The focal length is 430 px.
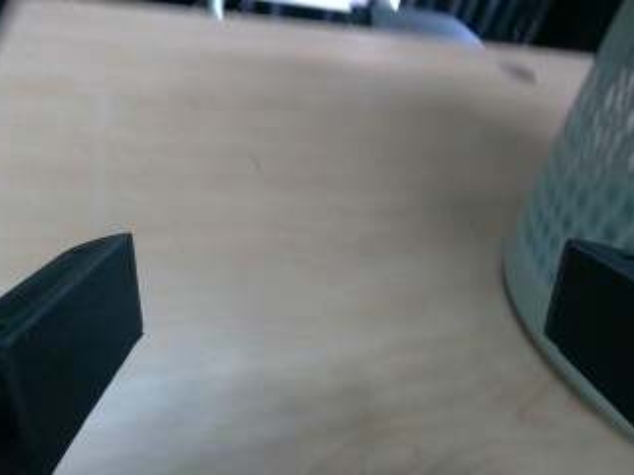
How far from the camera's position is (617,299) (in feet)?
0.26

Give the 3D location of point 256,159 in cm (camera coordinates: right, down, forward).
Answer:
(-4.0, -5.2, 28.2)

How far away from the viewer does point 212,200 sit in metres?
0.24

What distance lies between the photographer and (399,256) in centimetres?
24.3

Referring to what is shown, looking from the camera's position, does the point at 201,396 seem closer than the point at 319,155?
Yes

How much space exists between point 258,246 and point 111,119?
0.474 ft

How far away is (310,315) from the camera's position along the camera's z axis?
200mm

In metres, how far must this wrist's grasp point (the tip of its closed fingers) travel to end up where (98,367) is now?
0.06

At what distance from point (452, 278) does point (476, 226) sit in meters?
0.06

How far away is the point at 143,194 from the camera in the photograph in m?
0.23

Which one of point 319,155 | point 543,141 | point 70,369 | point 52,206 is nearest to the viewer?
point 70,369

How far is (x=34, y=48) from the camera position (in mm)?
325

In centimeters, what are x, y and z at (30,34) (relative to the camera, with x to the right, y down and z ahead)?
(-23.6, -16.7, 34.1)

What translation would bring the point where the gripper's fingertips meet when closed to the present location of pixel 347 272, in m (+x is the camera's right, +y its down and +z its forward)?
(0.009, 0.012, 0.112)

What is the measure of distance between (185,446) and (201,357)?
0.115ft

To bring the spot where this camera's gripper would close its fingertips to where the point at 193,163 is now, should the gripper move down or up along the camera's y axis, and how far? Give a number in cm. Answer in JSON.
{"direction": "up", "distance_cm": 5.3}

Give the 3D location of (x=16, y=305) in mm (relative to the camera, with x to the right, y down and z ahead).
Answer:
(-45, 10, 62)

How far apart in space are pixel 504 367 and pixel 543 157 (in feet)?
0.79

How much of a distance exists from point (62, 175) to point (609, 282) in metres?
0.25

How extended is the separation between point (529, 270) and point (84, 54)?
356 millimetres

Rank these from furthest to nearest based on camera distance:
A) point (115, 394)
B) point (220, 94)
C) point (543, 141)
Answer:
point (543, 141) > point (220, 94) > point (115, 394)

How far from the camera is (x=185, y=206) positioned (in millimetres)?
234

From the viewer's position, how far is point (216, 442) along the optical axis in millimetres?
151

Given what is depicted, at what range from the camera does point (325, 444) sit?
0.16 metres

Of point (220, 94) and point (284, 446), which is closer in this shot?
point (284, 446)

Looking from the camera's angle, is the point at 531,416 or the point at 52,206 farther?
the point at 52,206

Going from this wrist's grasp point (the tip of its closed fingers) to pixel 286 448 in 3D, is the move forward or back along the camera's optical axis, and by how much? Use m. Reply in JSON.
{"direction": "forward", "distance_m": 0.042}
